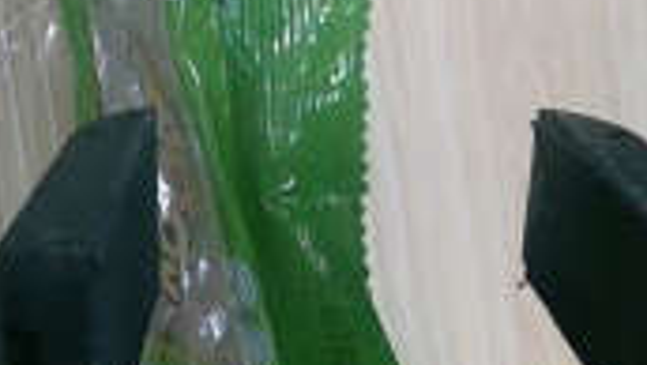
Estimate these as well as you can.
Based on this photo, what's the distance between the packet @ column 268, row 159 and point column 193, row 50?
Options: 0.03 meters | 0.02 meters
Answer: 0.02 meters
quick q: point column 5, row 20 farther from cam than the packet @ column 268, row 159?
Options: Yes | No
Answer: Yes
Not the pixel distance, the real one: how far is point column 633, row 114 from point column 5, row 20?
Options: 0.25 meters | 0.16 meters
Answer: 0.25 meters
